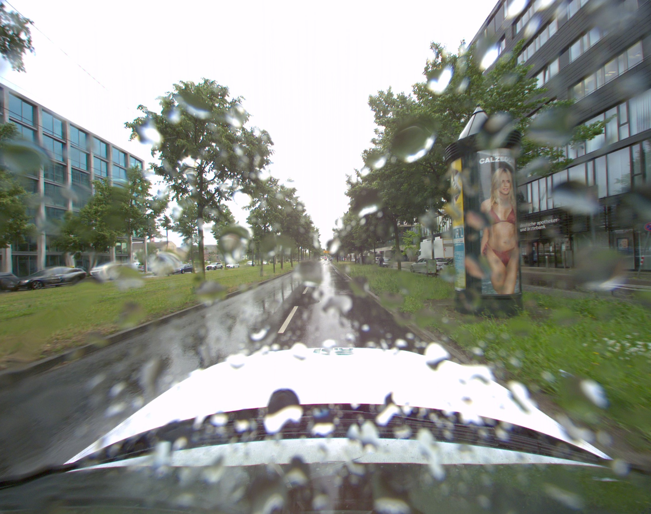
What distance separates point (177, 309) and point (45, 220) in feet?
152

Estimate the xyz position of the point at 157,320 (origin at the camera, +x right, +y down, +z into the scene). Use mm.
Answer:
(-4272, 1591, 6046)

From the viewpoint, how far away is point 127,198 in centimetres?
2052

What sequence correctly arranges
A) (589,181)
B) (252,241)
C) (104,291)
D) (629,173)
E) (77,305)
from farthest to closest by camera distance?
(252,241) > (589,181) > (629,173) > (104,291) > (77,305)

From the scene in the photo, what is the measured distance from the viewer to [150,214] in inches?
887

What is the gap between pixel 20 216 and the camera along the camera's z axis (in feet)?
69.6

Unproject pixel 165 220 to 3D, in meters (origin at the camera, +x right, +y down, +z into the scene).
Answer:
(-19.87, -4.22, 29.44)

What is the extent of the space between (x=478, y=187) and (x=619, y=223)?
18695 mm

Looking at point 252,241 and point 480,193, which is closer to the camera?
point 480,193

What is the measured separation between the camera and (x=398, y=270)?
21000 mm

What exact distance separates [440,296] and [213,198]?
11.3 m

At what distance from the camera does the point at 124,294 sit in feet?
39.2

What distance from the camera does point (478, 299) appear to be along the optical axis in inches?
234

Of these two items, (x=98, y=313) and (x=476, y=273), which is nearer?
(x=476, y=273)

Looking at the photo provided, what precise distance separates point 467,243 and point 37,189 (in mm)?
53610

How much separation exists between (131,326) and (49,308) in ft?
20.4

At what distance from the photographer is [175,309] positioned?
7.08 metres

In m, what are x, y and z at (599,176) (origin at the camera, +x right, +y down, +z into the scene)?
(19.34, -5.64, 17.51)

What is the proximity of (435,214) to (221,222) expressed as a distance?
12.9 metres

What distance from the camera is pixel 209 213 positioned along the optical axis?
1324 centimetres

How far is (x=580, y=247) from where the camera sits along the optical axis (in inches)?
750

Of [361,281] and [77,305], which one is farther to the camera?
[361,281]

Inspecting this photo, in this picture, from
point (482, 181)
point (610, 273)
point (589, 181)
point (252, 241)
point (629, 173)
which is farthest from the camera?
point (252, 241)
